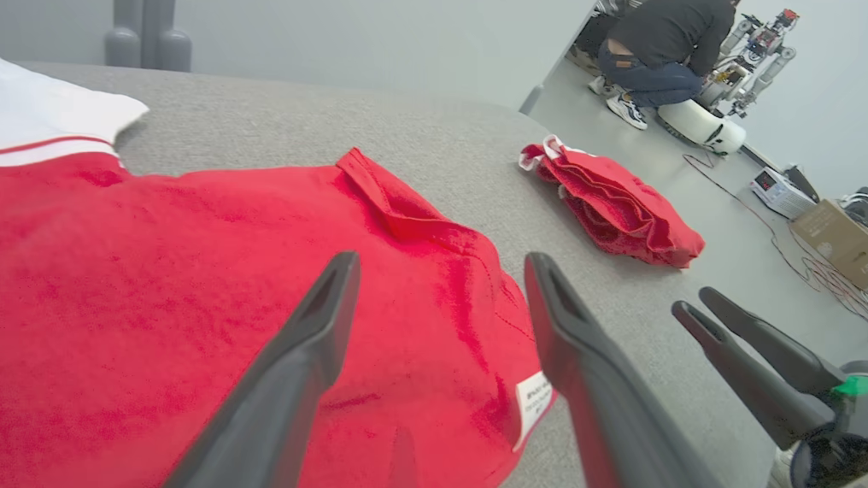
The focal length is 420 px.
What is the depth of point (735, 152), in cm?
265.2
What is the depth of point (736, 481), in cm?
28.5
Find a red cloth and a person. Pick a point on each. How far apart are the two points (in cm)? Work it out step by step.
Red cloth: pixel (96, 291), depth ≈ 12.9 cm
Person: pixel (669, 25), depth ≈ 206.5 cm
Difference across the image ≈ 173.2 cm
Depth difference = 206.5 − 12.9 = 193.6 cm
Straight-line distance = √(difference across the image² + depth difference²) = √(173.2² + 193.6²) = 259.8 cm
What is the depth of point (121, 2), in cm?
49.3
